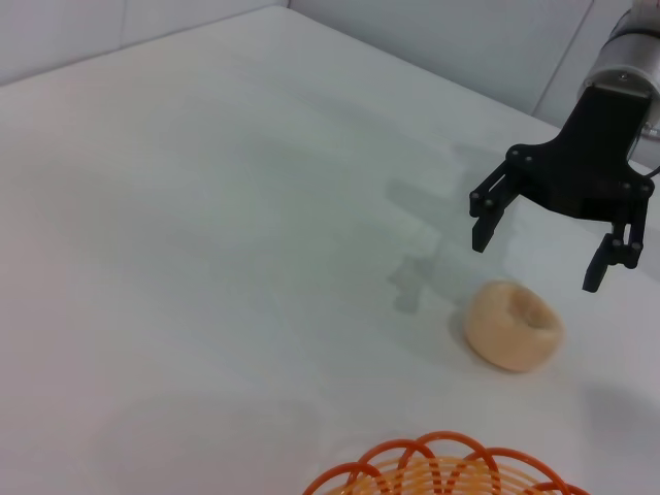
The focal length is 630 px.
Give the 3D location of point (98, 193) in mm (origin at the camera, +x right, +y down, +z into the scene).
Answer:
(-153, -39, 432)

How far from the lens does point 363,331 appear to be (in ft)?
1.335

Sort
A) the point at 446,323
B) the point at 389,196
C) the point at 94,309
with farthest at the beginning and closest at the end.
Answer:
the point at 389,196
the point at 446,323
the point at 94,309

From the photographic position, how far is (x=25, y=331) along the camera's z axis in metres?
0.323

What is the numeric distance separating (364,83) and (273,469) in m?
0.563

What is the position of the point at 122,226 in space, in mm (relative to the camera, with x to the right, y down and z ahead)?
(-131, -16, 413)

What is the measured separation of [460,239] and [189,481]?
331mm

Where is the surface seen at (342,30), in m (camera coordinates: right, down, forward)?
(0.028, -0.314, 0.901)

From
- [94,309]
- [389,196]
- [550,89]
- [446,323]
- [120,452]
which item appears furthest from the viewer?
[550,89]

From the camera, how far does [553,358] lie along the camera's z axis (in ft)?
1.470

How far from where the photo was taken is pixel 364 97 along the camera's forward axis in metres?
0.731

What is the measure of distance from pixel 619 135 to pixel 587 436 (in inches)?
7.45

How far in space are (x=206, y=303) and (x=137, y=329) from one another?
0.156 feet

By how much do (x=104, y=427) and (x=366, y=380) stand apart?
5.88 inches

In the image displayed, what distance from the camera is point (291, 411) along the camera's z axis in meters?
0.337

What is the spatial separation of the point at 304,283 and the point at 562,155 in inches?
7.28

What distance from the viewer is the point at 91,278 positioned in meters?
0.367

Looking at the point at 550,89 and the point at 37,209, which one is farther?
the point at 550,89

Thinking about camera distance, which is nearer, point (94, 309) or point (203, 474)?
point (203, 474)

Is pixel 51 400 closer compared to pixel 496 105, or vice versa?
pixel 51 400

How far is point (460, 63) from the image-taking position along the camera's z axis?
0.862 meters

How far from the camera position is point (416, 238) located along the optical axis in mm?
520

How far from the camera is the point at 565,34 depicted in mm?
800
